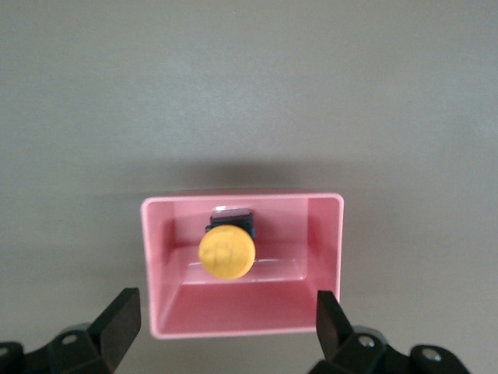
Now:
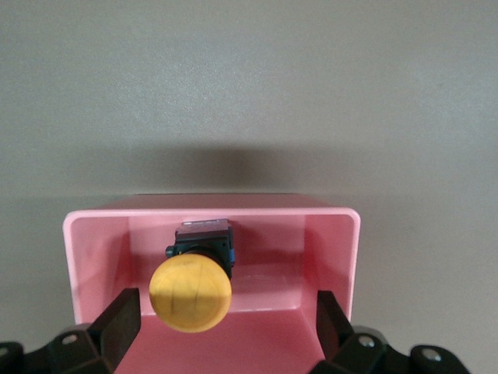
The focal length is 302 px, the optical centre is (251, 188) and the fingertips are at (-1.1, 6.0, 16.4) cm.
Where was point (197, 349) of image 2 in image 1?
[227, 306]
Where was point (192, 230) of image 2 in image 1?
[223, 215]
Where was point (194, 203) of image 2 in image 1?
[226, 193]
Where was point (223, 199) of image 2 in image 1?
[246, 191]
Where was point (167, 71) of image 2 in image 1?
[202, 98]
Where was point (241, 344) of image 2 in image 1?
[261, 302]
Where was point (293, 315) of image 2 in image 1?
[300, 284]
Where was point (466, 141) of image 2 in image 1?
[433, 144]
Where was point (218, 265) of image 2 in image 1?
[245, 233]
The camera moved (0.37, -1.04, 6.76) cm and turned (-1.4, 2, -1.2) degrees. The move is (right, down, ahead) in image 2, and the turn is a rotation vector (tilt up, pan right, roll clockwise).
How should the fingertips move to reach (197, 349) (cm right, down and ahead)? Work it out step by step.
Match in image 1: (227, 306)
Lens distortion: small
Corrected for the turn = (227, 306) rotated by (1.4, -2, 1.2) degrees = (214, 297)
Shift in y = 297 − 349 = -52 px
Pixels from centre = 297 − 188 = 109 px
Depth = (focal length × move down − pixels from centre × move ahead) / shift = (302 × (-1.04) − 109 × 6.76) / (-52) = (-314.08 − 736.84) / (-52) = -1050.92 / (-52) = 20.2 cm
Right of the camera = (x − centre x) × depth / focal length = (197 − 251) × 20.2 / 302 = -3.6 cm
Down from the camera = (y − centre y) × depth / focal length = (349 − 188) × 20.2 / 302 = 10.8 cm
From the fingertips = (right, down, depth) − fingertips = (-3.6, 10.8, 20.2) − (-1.1, 6.0, 16.4) = (-2.5, 4.8, 3.8) cm
Between the fingers? no
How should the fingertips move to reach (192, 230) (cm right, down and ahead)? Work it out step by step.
Match in image 1: (223, 215)
Lens distortion: small
Corrected for the turn = (223, 215) rotated by (1.4, -2, 1.2) degrees = (212, 207)
Shift in y = 207 − 230 = -23 px
Pixels from centre = 207 − 188 = 19 px
Depth = (focal length × move down − pixels from centre × move ahead) / shift = (302 × (-1.04) − 19 × 6.76) / (-23) = (-314.08 − 128.44) / (-23) = -442.52 / (-23) = 19.2 cm
Right of the camera = (x − centre x) × depth / focal length = (192 − 251) × 19.2 / 302 = -3.8 cm
Down from the camera = (y − centre y) × depth / focal length = (230 − 188) × 19.2 / 302 = 2.7 cm
From the fingertips = (right, down, depth) − fingertips = (-3.8, 2.7, 19.2) − (-1.1, 6.0, 16.4) = (-2.7, -3.3, 2.8) cm
Between the fingers? no
